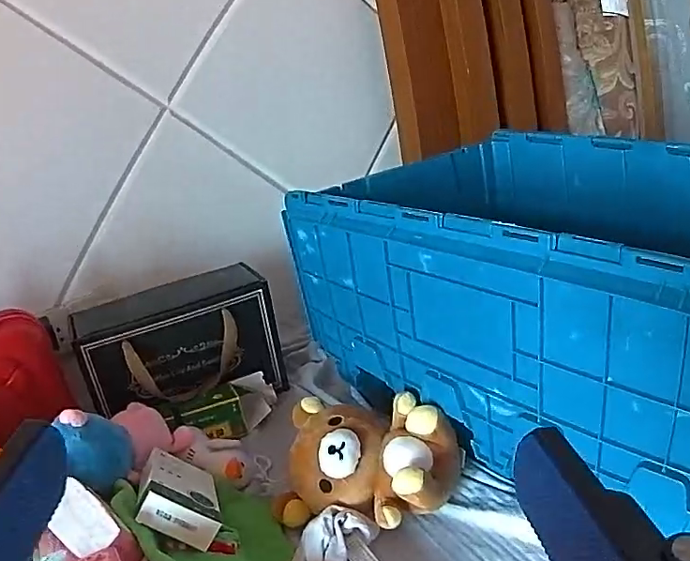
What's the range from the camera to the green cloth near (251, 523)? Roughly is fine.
around 56 centimeters

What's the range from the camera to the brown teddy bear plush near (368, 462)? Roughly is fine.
around 54 centimeters

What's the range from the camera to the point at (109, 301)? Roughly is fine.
around 79 centimeters

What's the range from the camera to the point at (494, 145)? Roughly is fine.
around 87 centimeters

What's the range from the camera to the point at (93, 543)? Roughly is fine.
around 42 centimeters

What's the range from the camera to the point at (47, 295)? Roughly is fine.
around 80 centimeters

